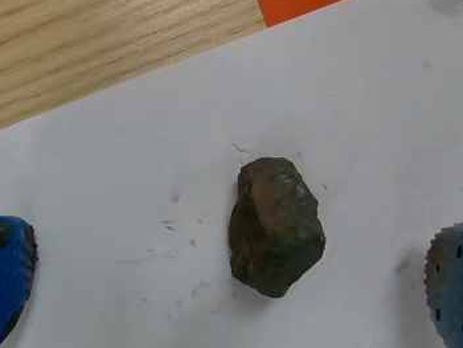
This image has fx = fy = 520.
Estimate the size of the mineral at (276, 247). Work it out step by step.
True span ≈ 3.0 cm
Endpoints: (276, 158), (276, 297)
Span in the image = 297 - 158 = 139 px
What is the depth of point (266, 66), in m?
0.11
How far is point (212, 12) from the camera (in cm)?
11.2
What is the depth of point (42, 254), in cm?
11.8
